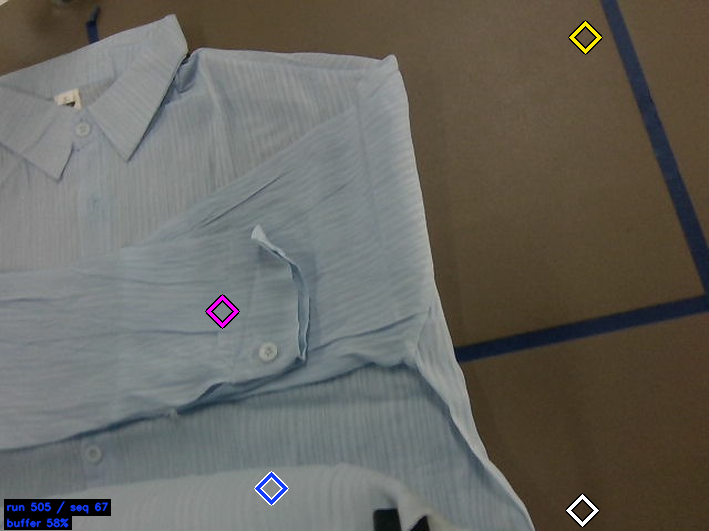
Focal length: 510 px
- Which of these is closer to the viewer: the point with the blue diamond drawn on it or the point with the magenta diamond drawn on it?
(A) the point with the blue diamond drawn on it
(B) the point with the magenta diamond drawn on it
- A
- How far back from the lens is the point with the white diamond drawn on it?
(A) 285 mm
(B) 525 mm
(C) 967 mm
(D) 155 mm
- A
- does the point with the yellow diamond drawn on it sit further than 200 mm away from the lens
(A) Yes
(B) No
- A
